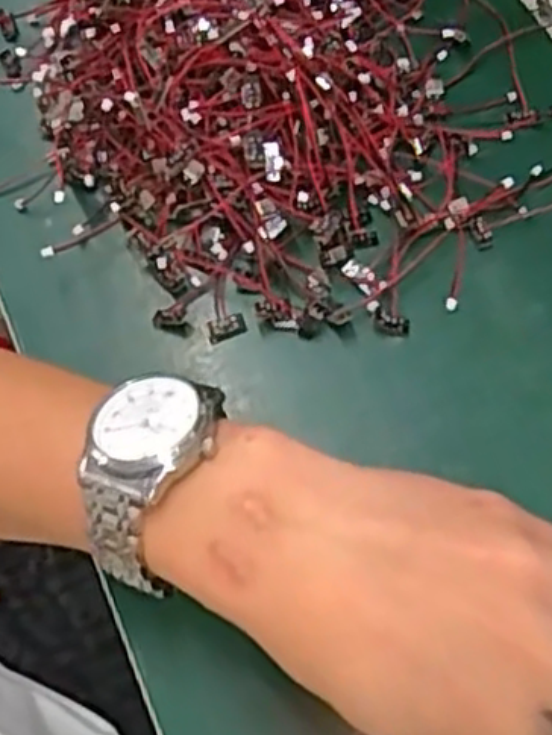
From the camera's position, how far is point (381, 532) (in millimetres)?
285

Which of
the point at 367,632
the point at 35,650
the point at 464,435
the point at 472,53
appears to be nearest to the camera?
the point at 367,632

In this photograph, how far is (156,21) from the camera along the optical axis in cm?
42.0

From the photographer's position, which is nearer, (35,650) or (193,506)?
(193,506)

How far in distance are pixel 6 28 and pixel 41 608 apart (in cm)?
30.9

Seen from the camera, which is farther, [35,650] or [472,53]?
[35,650]

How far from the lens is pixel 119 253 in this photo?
0.450 metres

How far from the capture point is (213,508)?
292mm

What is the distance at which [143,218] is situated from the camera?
0.433 m

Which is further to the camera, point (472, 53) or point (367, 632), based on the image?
point (472, 53)

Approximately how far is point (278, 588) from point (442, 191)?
22.0 cm

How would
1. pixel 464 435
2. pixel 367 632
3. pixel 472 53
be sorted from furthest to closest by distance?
pixel 472 53 > pixel 464 435 > pixel 367 632

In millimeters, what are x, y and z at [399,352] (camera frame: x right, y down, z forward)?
(53, -8, 421)

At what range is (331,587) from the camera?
28.1 cm

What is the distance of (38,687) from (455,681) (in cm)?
30.5

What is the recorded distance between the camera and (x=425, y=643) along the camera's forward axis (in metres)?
0.277

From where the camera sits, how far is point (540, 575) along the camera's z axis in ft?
0.943

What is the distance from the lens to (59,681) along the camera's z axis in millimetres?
528

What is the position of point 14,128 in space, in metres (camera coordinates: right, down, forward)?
(-0.130, -0.118, 0.466)

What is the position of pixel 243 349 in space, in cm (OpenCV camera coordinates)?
(-1.4, -0.9, 43.0)

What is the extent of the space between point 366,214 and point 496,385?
0.095 m

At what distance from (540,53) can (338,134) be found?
0.119 meters

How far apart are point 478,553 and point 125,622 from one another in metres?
0.173
